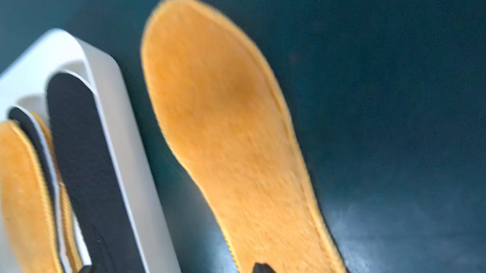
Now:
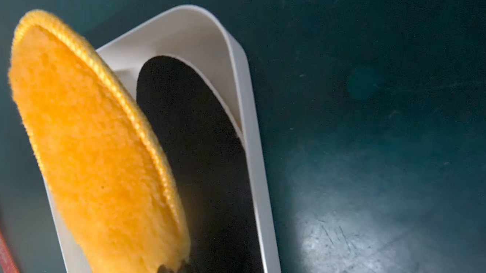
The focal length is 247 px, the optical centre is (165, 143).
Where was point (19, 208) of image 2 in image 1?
out of view
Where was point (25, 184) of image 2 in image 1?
out of view
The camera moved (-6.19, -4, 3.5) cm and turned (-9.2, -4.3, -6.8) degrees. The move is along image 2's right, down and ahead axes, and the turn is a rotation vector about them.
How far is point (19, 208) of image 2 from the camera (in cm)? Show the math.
Same point in image 1: out of view, so can't triangulate
Estimated depth: about 35.7 cm
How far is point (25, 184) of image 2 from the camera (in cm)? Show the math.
Same point in image 1: out of view, so can't triangulate
Estimated depth: about 33.3 cm
